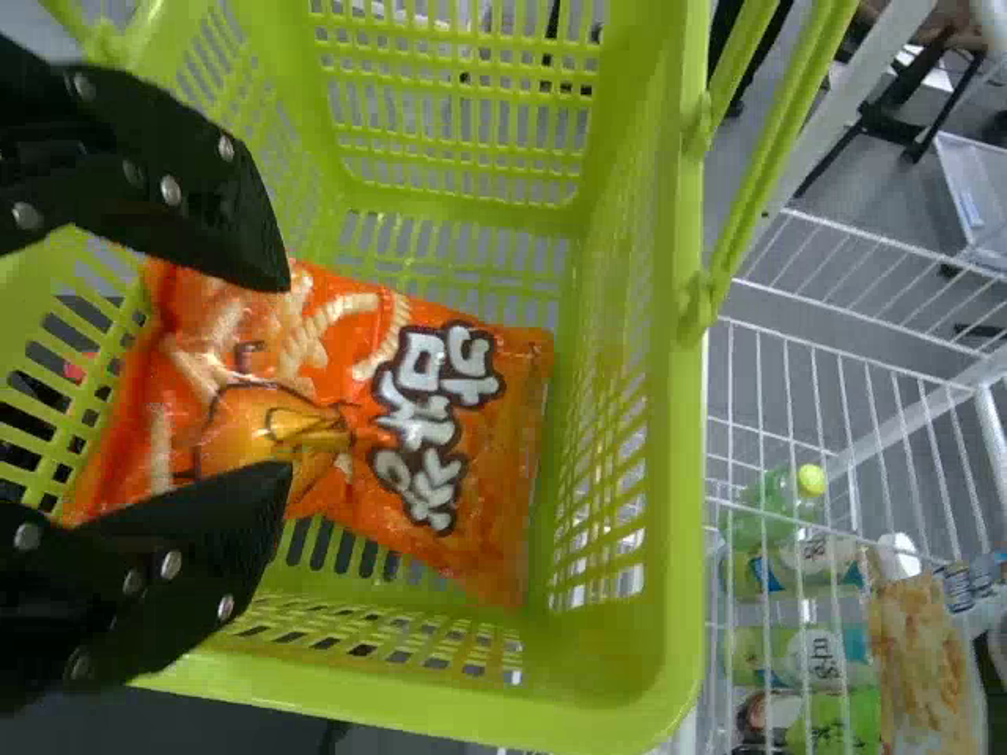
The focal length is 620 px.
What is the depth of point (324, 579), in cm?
33.3
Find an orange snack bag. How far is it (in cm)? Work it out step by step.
Pixel: (397, 447)
Edge pixels: (121, 380), (535, 459)
Span in pixels = sqrt((535 - 121)^2 + (459 - 380)^2) = 421 px
True span ≈ 20.2 cm
Depth = focal length * true span / span in pixels = 620 * 20.2 / 421 = 29.7 cm
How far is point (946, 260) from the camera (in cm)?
44.1
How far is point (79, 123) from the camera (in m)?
0.106
